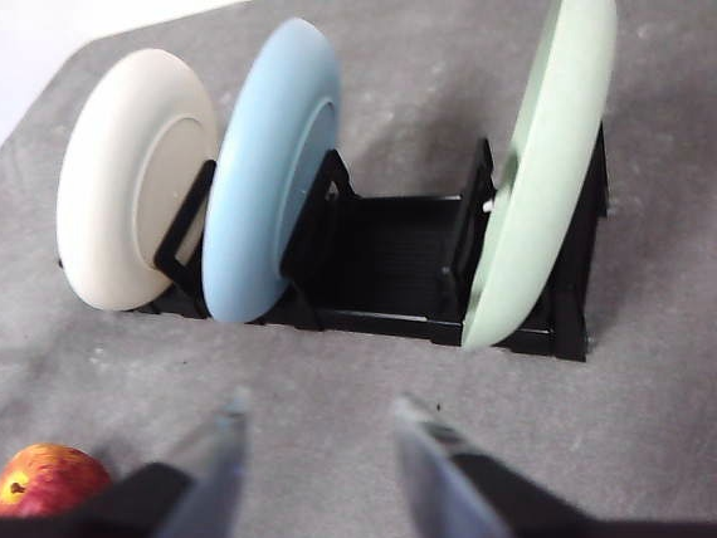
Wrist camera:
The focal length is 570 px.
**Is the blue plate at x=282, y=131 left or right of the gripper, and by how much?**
It comes to 0.8 in left.

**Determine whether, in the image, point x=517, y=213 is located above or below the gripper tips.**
In the image, point x=517, y=213 is above the gripper tips.

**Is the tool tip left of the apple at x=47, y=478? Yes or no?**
no

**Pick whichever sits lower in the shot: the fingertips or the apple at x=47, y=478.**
In the shot, the apple at x=47, y=478 appears lower than the fingertips.

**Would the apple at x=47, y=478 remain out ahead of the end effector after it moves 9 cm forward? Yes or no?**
yes

